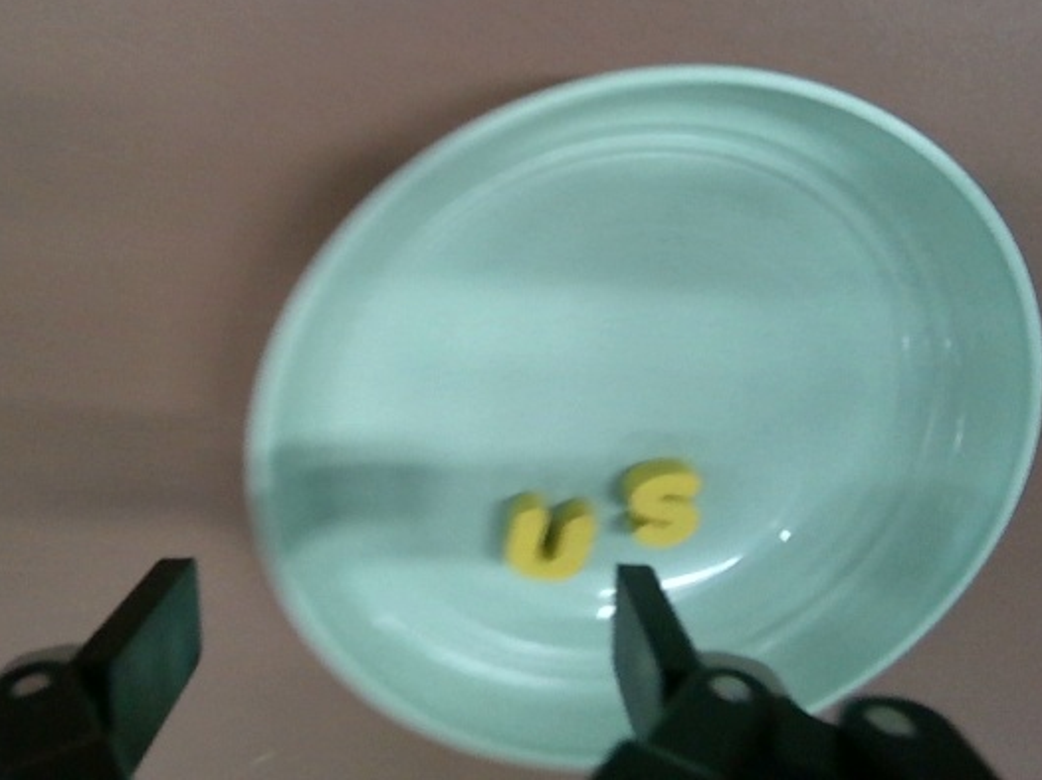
- Determine whether the green plate is narrower than 89 mm. (yes/no)
- No.
- Camera-to-green plate range? No need to be exact.
- About 196 mm.
